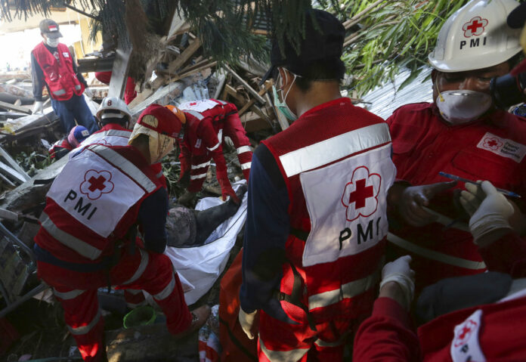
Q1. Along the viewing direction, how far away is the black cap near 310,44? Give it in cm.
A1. The depth is 103.0 cm.

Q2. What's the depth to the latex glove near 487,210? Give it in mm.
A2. About 979 mm from the camera.

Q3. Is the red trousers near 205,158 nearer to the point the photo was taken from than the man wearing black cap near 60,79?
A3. yes

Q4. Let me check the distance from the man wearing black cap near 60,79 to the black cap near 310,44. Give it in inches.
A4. Somewhere around 130.9 in.

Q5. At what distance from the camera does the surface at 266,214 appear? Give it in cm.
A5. About 100.4 cm.

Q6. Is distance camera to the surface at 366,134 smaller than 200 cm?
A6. yes

